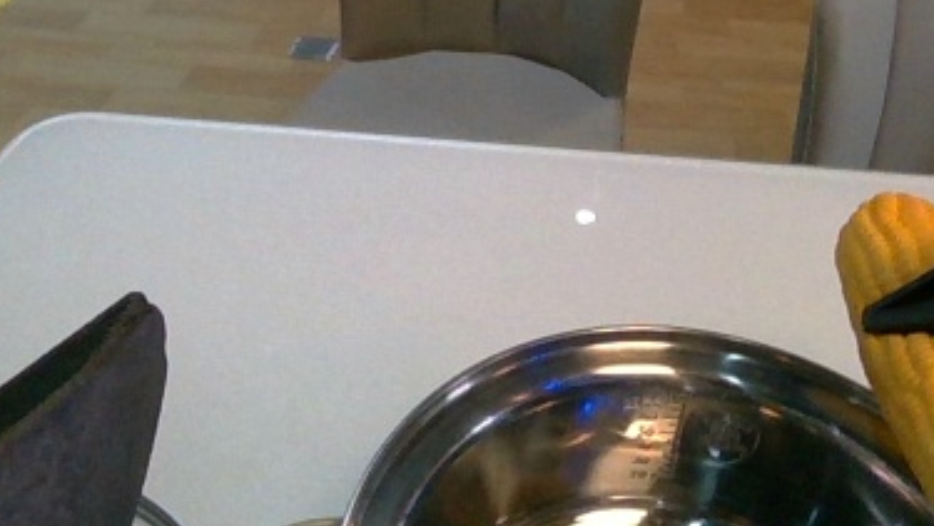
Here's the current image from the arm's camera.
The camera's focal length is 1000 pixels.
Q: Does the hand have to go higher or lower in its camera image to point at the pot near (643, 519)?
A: down
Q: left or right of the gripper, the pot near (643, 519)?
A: right
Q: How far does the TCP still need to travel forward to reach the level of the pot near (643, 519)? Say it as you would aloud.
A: eight inches
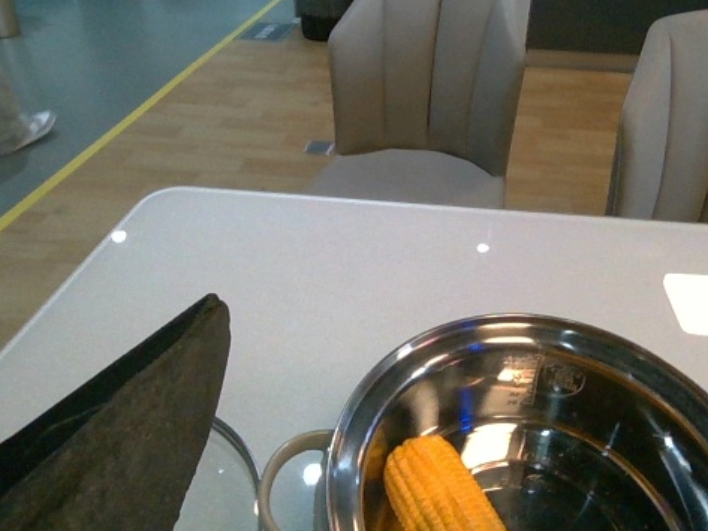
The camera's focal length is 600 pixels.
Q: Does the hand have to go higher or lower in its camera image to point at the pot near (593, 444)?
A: down
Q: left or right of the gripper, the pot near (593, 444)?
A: right
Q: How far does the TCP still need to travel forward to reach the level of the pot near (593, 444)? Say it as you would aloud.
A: eight inches
